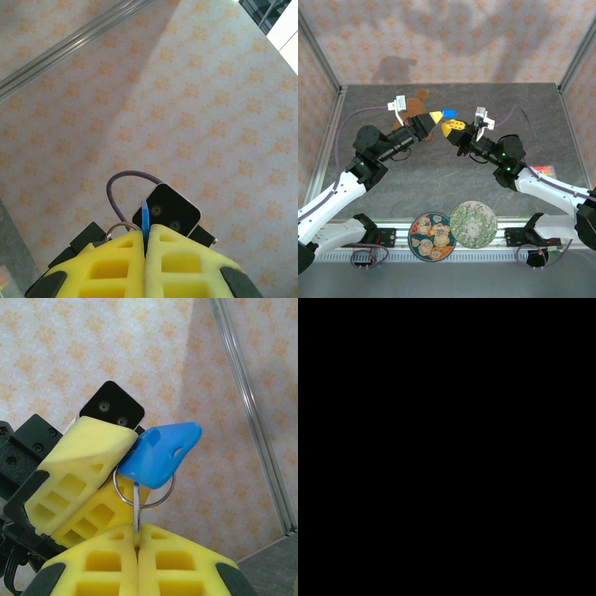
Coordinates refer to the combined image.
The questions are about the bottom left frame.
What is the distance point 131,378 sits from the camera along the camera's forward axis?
0.706 metres

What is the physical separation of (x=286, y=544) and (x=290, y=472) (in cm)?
20.9

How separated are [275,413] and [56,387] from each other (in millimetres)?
640

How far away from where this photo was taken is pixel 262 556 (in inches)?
26.94

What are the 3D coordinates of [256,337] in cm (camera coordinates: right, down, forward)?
(31.2, -32.0, 71.2)

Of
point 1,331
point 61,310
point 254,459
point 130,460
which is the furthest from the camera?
point 254,459

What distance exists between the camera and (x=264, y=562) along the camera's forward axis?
0.653 meters

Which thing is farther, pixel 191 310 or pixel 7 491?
pixel 191 310

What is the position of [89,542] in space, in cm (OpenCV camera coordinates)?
(-1.9, 3.0, 7.6)

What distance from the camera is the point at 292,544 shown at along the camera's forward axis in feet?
2.278

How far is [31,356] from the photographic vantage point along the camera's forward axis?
2.085 feet

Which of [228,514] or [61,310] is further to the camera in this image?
[228,514]

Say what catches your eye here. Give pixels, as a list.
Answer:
- thin metal blade (136, 512)

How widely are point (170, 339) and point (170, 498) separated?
48.2cm

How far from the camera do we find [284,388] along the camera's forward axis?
2.239 ft

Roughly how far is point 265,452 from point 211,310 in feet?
1.609

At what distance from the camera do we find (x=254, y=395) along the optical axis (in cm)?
78.3

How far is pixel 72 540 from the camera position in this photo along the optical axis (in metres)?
0.117
